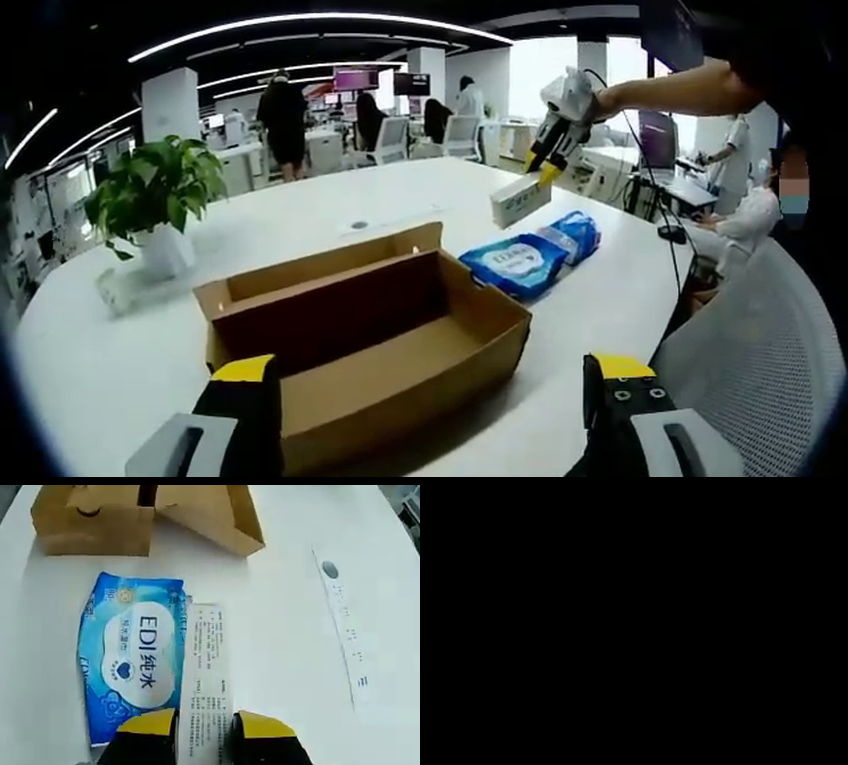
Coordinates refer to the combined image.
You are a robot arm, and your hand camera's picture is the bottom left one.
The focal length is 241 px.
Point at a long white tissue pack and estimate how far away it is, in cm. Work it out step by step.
Pixel: (204, 689)
Opposite edges: (181, 690), (230, 691)
Span in pixels = √((230 - 181)² + (691 - 690)²) = 49 px
Real span ≈ 2.5 cm
Distance from the camera = focal length × real span / span in pixels = 241 × 2.5 / 49 = 12.3 cm
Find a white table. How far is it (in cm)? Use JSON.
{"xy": [287, 602], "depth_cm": 35.0}
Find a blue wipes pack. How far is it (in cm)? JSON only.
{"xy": [131, 653], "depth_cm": 22.8}
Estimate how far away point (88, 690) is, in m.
0.20
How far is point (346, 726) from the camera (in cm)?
27.9
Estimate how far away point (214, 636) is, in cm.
14.6
